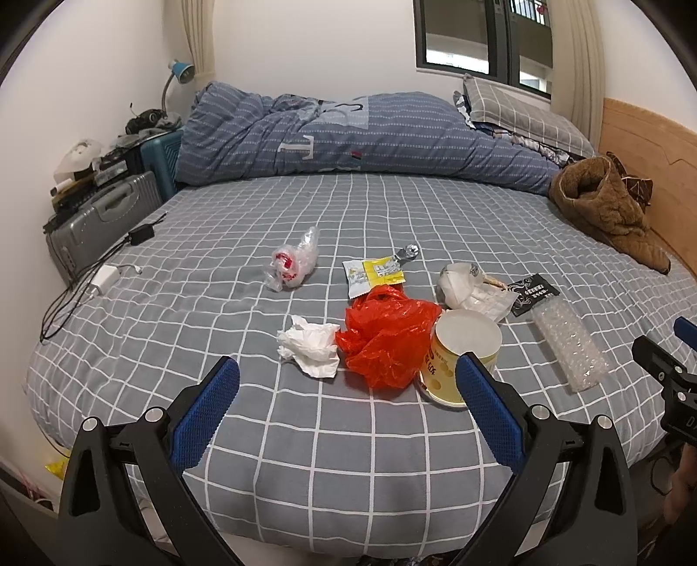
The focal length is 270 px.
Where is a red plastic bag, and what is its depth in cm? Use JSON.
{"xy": [385, 337], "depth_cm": 22.6}
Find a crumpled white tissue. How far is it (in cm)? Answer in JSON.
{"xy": [311, 346], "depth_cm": 26.0}
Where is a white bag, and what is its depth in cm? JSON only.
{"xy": [470, 286], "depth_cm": 31.6}
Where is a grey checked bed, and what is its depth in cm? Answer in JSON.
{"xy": [349, 435], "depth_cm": 20.8}
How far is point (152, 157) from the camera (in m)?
0.73
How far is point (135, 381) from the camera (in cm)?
23.2
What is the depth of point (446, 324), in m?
0.23
